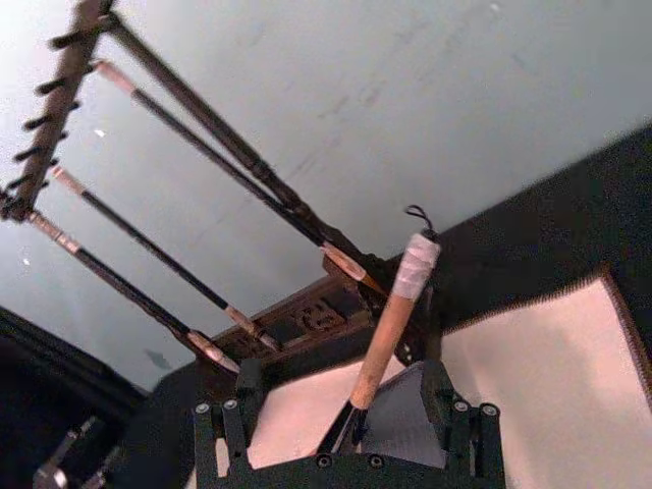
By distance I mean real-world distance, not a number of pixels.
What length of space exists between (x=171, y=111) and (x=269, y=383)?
348mm

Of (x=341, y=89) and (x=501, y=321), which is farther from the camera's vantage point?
(x=341, y=89)

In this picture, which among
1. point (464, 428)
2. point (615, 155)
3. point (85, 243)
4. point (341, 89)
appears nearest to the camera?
point (464, 428)

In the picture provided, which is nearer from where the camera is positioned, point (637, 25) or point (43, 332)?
point (637, 25)

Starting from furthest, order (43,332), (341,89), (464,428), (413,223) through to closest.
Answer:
(43,332), (413,223), (341,89), (464,428)

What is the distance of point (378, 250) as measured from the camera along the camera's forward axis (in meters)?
0.51

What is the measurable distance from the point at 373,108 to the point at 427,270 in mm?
243

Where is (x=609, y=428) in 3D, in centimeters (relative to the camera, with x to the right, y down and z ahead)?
(14.6, 9.3, 20.2)

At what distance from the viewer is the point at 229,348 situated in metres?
0.44

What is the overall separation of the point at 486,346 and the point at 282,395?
260mm

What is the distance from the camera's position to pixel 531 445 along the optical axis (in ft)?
0.73

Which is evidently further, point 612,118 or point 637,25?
point 612,118

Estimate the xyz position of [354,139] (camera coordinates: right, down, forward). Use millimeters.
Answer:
(32, -110, 417)

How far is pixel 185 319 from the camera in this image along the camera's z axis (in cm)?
75.2

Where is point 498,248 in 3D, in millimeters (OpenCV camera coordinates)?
(157, 3, 360)

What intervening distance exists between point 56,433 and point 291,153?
3.008ft

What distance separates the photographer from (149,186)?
0.55 metres

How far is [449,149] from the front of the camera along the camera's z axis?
1.296 feet

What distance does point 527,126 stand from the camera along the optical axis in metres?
0.36

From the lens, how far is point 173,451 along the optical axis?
1.974ft

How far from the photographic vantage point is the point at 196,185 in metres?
0.52

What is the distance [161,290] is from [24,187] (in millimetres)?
379

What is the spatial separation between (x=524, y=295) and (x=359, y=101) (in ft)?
0.76
